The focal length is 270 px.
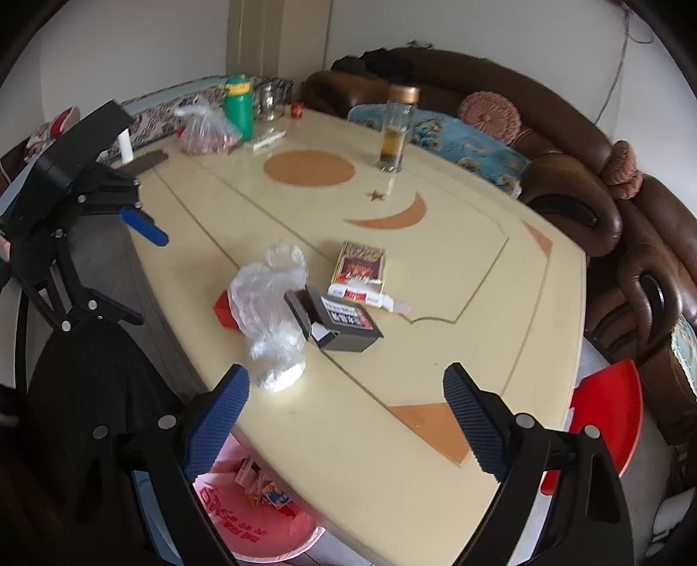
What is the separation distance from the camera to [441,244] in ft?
1.370

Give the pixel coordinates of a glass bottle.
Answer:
(397, 126)

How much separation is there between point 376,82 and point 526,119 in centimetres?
93.6

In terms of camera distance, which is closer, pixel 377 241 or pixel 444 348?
pixel 444 348

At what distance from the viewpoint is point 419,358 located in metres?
0.283

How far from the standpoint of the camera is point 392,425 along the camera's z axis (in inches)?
9.22

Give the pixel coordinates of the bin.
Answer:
[243,517]

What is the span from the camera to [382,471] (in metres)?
0.205

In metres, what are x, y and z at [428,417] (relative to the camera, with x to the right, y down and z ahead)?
(0.084, 0.124, 0.241)

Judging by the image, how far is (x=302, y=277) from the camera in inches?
10.43

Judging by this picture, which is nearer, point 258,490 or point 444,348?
point 444,348

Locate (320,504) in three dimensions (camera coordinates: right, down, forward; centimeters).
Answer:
(-2.1, 18.4, 18.0)

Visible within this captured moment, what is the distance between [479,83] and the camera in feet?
3.593

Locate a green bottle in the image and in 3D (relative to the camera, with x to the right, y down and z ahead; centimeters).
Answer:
[238, 105], at (-28.8, -51.4, 55.2)

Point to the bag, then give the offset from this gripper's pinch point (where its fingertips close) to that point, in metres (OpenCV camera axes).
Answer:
[272,304], offset (-0.066, -0.027, 0.106)

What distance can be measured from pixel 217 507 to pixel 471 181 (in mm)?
960

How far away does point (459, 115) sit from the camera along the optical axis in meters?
1.169

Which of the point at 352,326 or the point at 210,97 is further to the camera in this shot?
the point at 210,97

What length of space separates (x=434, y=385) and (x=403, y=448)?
77mm

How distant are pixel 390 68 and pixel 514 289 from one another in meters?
1.726

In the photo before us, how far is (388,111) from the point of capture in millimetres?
472
